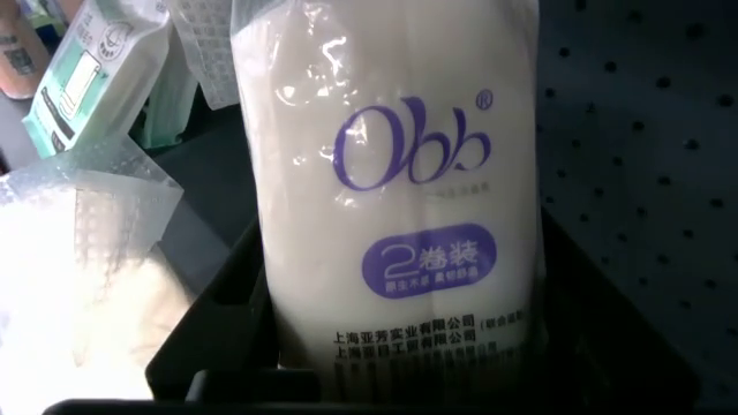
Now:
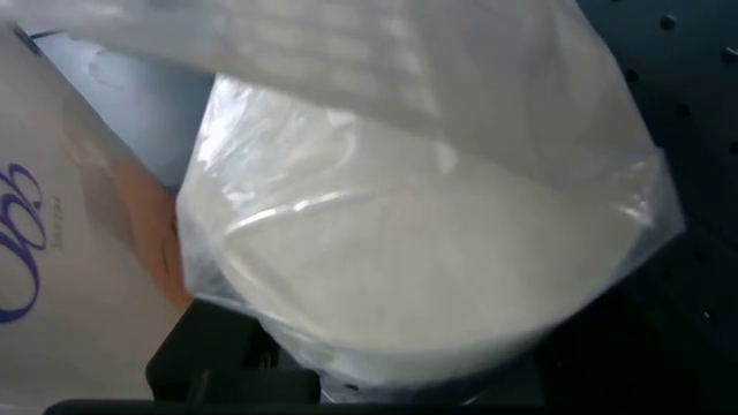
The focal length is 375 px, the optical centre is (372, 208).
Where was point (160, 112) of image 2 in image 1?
[173, 246]
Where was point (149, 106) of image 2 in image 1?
[163, 243]
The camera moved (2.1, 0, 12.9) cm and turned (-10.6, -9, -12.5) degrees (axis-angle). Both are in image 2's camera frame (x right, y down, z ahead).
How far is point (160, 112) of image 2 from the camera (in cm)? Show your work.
Same point in image 1: (173, 246)
Lens distortion: small
With the camera's turn undone = (173, 246) rotated by (10.6, 9, 12.5) degrees = (246, 141)
Parallax in x = 246 - 160 = 86 px
Pixels from centre = 246 - 372 = -126 px
Depth = (focal length * move right - pixels from centre * move ahead) / parallax = (375 * 2.1 - (-126) * 12.9) / 86 = (787.5 - (-1625.4)) / 86 = 2412.9 / 86 = 28.1 cm
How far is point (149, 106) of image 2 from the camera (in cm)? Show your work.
Same point in image 1: (163, 243)
Lens distortion: small
With the camera's turn undone = (163, 243) rotated by (10.6, 9, 12.5) degrees = (237, 137)
Parallax in x = 237 - 149 = 88 px
Pixels from centre = 237 - 372 = -135 px
Depth = (focal length * move right - pixels from centre * move ahead) / parallax = (375 * 2.1 - (-135) * 12.9) / 88 = (787.5 - (-1741.5)) / 88 = 2529 / 88 = 28.7 cm
